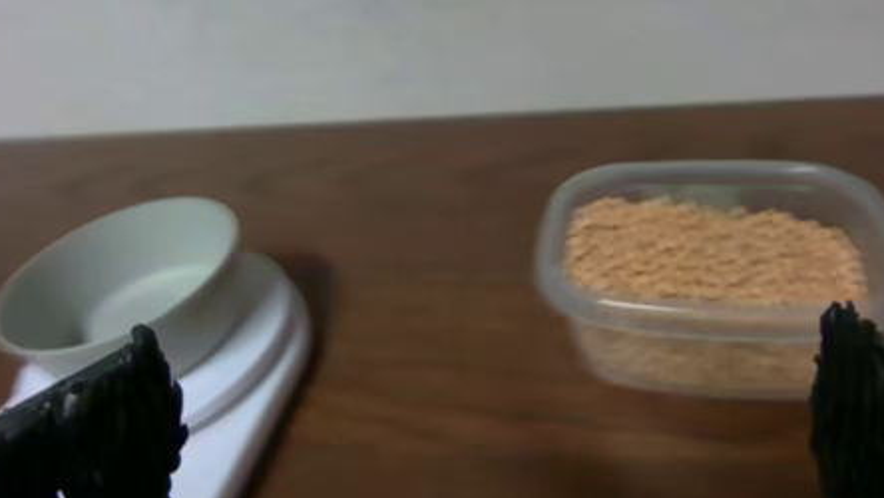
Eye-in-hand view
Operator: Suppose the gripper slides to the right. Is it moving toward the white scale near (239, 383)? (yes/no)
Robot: No
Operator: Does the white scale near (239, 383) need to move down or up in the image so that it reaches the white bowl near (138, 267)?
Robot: Up
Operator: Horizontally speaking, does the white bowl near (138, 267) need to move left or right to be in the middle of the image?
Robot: Right
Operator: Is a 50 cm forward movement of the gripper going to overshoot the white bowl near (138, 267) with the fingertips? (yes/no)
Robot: Yes
